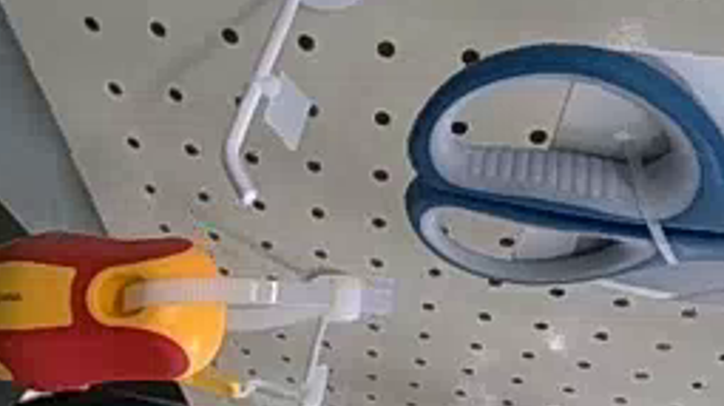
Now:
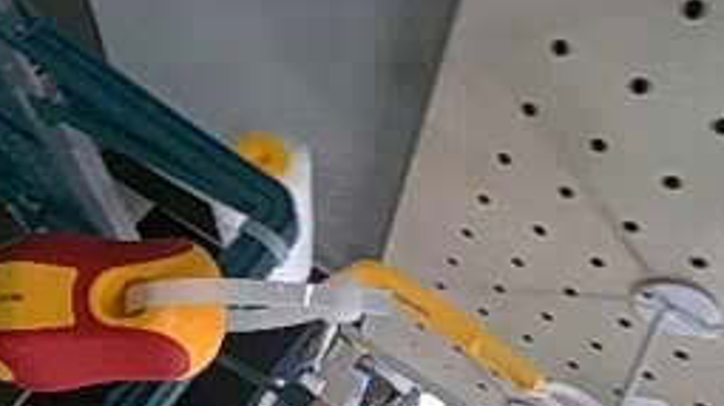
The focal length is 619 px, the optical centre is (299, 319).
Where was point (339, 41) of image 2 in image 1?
[37, 184]
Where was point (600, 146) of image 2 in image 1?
[207, 197]
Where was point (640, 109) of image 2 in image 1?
[203, 165]
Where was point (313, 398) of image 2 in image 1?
out of view
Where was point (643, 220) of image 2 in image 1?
[267, 237]
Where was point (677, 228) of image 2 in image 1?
[288, 235]
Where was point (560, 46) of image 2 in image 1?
[135, 142]
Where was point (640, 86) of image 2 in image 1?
[193, 150]
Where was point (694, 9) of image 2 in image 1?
[179, 95]
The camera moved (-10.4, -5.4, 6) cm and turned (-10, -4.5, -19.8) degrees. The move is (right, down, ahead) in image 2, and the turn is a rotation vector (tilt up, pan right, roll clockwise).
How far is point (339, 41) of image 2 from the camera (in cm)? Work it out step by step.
Same point in image 1: (37, 184)
Lens distortion: small
Without the rotation = (37, 184) rotated by (10, 4.5, 19.8) degrees = (158, -5)
Shift in x = 158 − 339 = -181 px
Pixels from centre = 158 − 299 = -141 px
Depth = (focal length × move right − pixels from centre × move ahead) / shift = (619 × (-10.4) − (-141) × 6) / (-181) = (-6437.6 − (-846)) / (-181) = -5591.6 / (-181) = 30.9 cm
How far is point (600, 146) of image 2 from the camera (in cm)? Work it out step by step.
Same point in image 1: (207, 197)
Lens distortion: small
Without the rotation = (207, 197) rotated by (10, 4.5, 19.8) degrees = (320, 65)
Shift in x = 320 − 600 = -280 px
Pixels from centre = 320 − 299 = 21 px
Depth = (focal length × move right − pixels from centre × move ahead) / shift = (619 × (-10.4) − 21 × 6) / (-280) = (-6437.6 − 126) / (-280) = -6563.6 / (-280) = 23.4 cm
